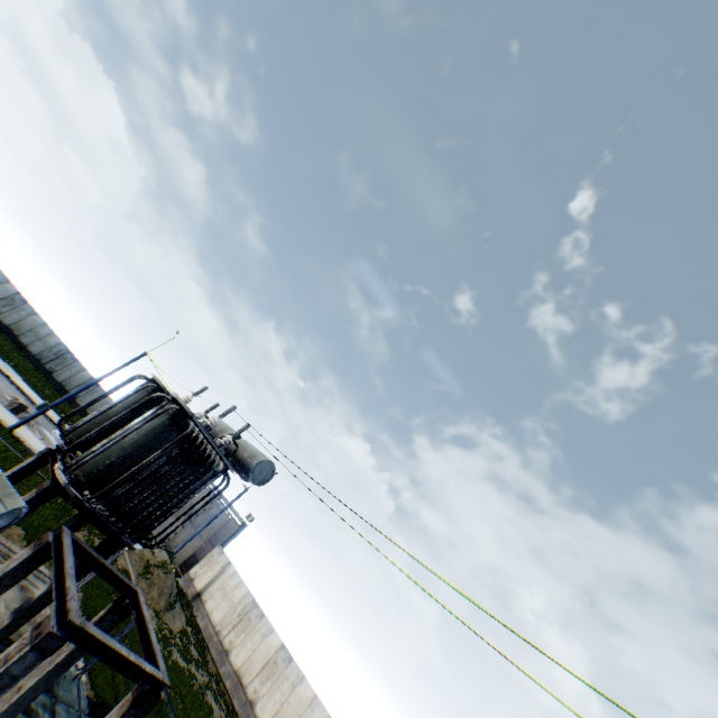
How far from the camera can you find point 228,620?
24.4 meters

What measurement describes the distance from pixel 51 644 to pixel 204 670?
850 inches

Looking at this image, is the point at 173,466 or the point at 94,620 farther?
the point at 173,466

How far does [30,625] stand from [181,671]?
9.94 m

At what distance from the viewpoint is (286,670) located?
68.1 ft

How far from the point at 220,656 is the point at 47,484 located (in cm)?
2165

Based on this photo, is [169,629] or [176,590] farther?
[176,590]

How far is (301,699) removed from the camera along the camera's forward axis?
1939cm

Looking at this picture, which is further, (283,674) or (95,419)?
(283,674)

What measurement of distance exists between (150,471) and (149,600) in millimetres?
16739

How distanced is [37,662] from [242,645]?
2318 centimetres

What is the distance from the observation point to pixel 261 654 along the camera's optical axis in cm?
2192

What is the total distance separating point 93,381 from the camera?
2127 cm

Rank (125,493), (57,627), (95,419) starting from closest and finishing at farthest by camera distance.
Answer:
(57,627)
(125,493)
(95,419)

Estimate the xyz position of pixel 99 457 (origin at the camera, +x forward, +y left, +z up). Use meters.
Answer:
(8.16, 5.91, -2.23)

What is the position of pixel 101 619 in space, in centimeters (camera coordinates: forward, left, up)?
(717, 514, -521)

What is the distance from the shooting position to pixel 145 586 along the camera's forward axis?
19953 mm

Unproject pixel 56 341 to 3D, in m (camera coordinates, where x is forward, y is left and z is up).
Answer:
(39.00, 32.85, 1.89)

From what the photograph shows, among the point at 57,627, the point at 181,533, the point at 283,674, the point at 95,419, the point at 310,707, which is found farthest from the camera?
the point at 181,533

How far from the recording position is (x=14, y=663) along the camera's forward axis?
452cm

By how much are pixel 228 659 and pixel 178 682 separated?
297 inches

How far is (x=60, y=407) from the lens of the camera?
112 ft

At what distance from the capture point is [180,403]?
9109 millimetres
